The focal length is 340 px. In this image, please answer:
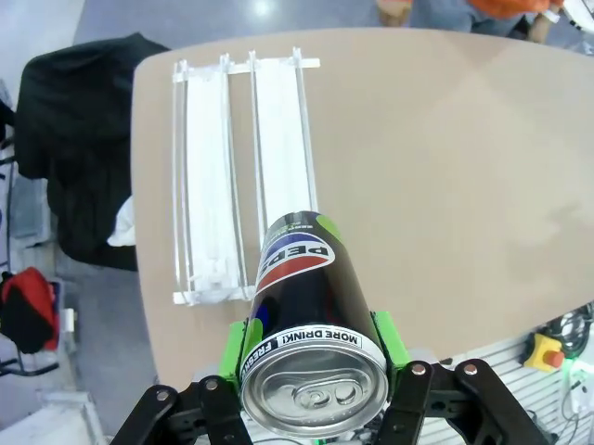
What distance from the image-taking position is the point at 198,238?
487 mm

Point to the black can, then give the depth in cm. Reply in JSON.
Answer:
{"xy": [306, 306], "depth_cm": 11.7}

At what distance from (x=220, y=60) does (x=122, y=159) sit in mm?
576

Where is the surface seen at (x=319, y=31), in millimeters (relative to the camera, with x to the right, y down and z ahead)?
(39, -350, 531)

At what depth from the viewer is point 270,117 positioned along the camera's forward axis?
512 mm

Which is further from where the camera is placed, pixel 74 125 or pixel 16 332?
pixel 16 332

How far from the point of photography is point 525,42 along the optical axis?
55.1 cm

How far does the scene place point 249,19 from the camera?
1.382m

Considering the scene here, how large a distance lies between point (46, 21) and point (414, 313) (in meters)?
2.283

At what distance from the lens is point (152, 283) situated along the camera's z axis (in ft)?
1.584

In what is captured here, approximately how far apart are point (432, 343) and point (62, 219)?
3.553 ft

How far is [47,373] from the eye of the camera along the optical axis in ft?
4.184

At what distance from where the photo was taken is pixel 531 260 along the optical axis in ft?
1.658

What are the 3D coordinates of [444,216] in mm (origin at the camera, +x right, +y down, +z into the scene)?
(235, -18, 507)

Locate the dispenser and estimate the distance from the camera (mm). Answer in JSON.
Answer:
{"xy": [244, 157], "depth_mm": 506}

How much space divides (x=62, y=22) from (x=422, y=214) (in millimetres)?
2079

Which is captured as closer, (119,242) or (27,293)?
(119,242)

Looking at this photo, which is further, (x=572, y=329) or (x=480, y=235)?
(x=572, y=329)

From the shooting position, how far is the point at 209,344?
18.80 inches
